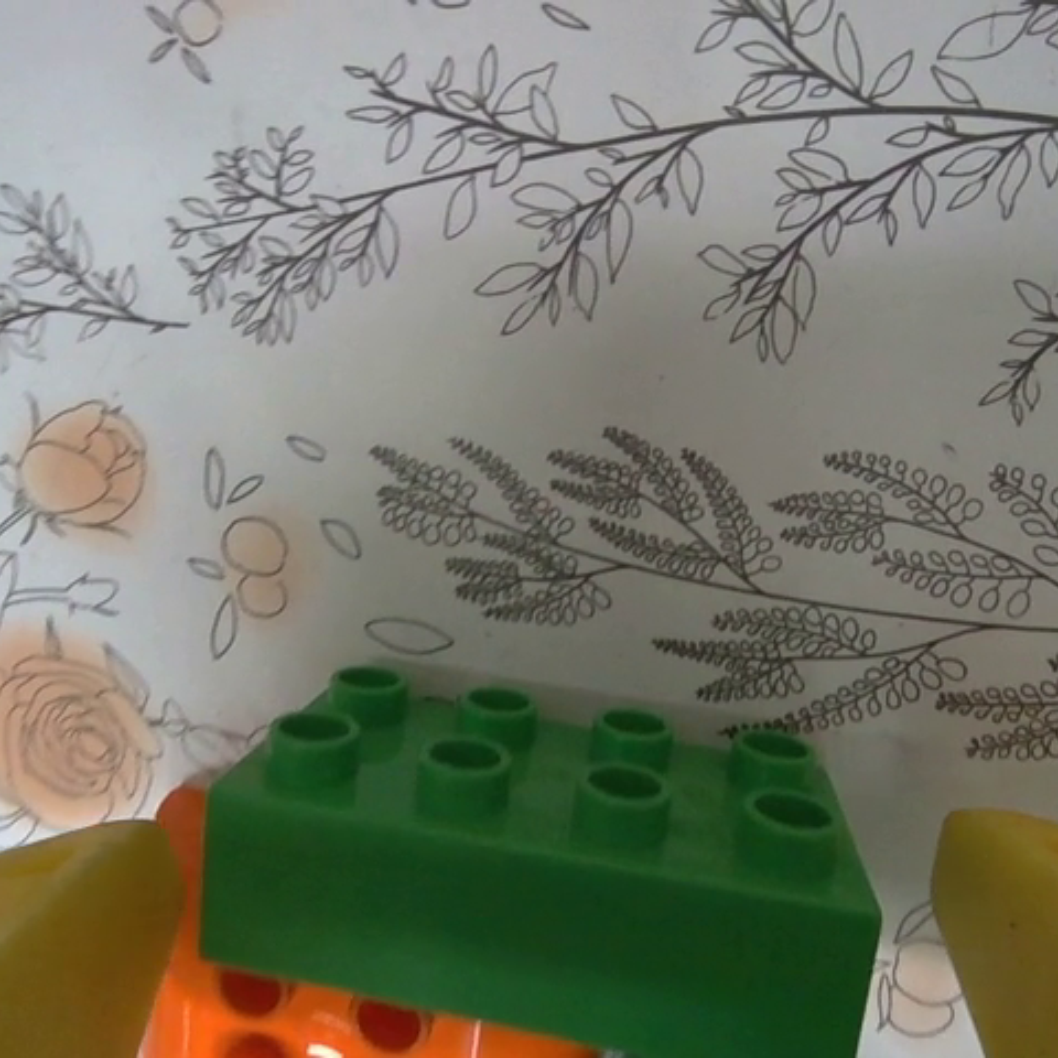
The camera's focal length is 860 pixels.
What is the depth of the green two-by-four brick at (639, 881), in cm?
7.9
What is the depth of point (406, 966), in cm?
8.2
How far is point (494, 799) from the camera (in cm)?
8.4
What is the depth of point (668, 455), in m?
0.102
